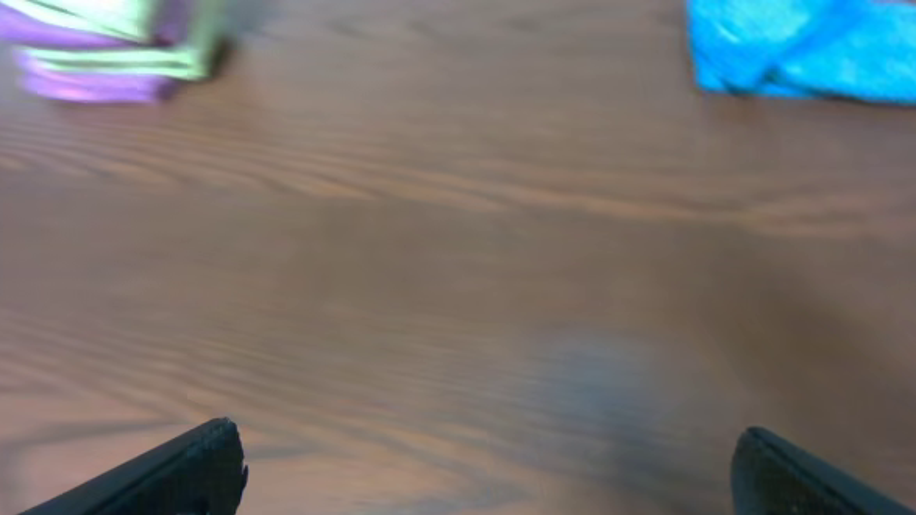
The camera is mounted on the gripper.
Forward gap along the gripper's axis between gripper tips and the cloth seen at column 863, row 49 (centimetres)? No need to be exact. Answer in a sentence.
Only counting the approach direction, the cloth seen at column 863, row 49 is forward of the fingertip plane by 31 centimeters.
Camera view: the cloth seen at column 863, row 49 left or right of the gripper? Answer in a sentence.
With respect to the fingers, the cloth seen at column 863, row 49 is located on the right.
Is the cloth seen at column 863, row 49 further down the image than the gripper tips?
No.
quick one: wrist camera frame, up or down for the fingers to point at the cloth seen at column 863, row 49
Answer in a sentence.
To point straight at the cloth seen at column 863, row 49, the robot's hand shifts in its camera picture up.
